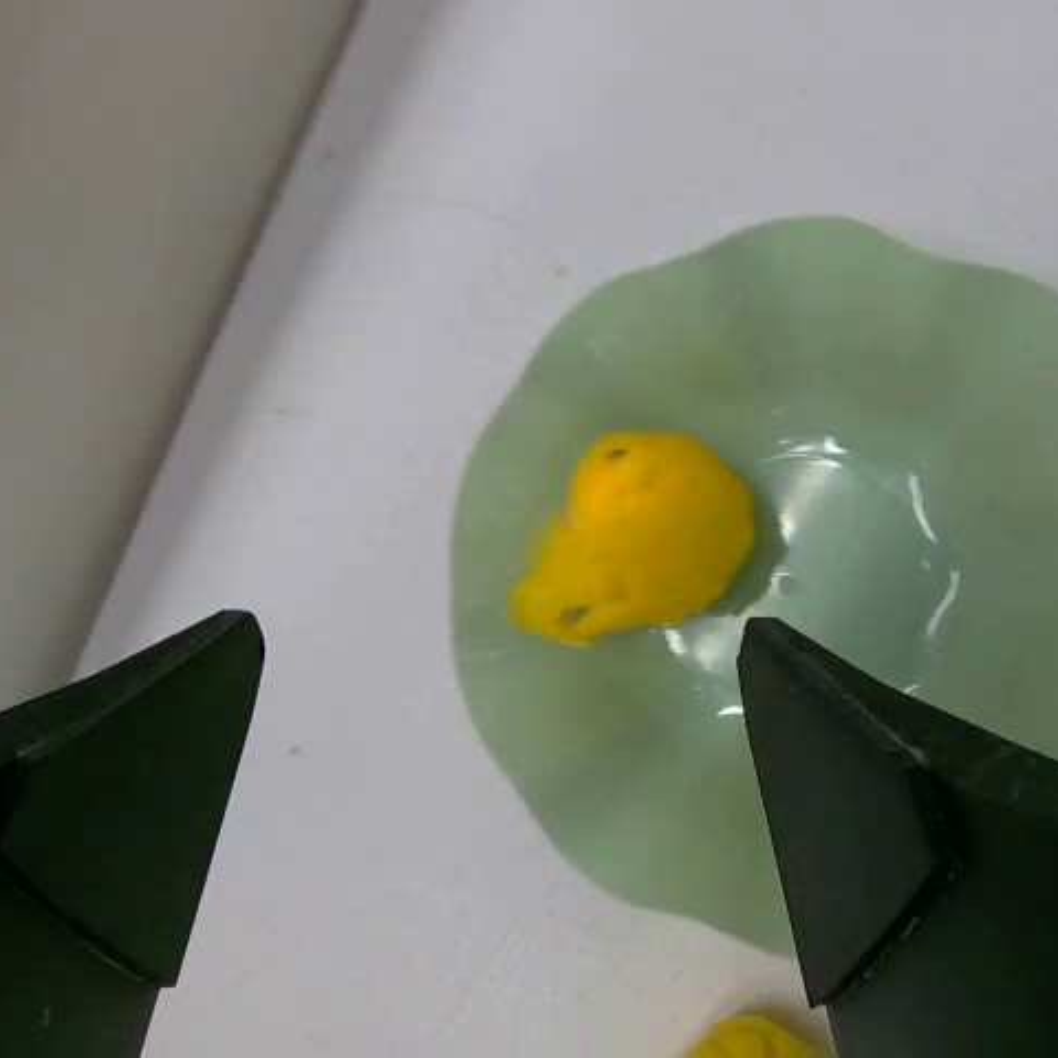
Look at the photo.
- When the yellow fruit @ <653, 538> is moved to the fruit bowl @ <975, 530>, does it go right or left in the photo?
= right
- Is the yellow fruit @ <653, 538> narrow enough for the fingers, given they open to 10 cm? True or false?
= True.
